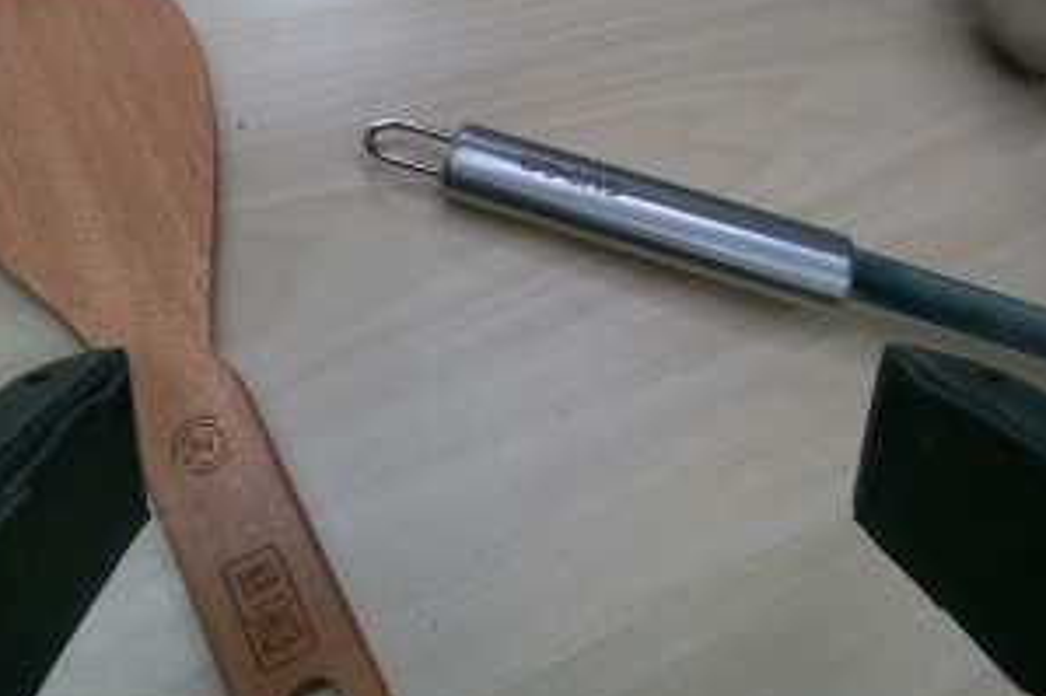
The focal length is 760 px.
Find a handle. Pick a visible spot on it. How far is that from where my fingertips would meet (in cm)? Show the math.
Where the fingertips would meet: at (492, 368), depth ≈ 11.2 cm
Handle: at (281, 631), depth ≈ 13.6 cm
Ahead = object depth - fingertip depth = 13.6 - 11.2 = 2.4 cm
Right of the fingertips ≈ -3.6 cm
Down from the fingertips ≈ 4.9 cm
Distance = sqrt(ahead^2 + right^2 + down^2) = sqrt(2.4^2 + (-3.6)^2 + 4.9^2) = 6.5 cm
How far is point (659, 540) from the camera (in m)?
0.16
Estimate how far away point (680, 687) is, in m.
0.15
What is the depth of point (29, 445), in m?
0.07
